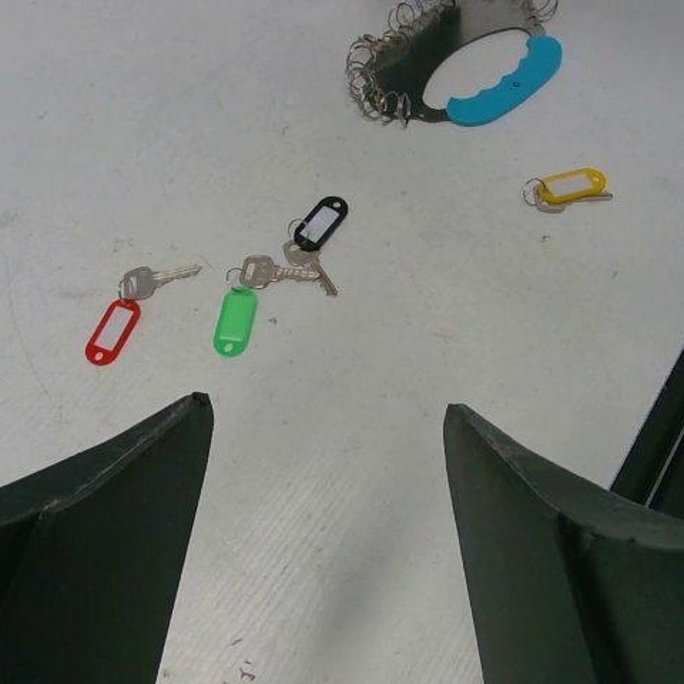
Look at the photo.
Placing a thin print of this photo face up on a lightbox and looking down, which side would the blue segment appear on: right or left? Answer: right
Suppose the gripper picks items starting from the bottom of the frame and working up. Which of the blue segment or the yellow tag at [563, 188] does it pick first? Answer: the yellow tag
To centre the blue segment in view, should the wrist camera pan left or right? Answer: right
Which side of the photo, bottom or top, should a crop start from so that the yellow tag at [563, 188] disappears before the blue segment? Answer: bottom
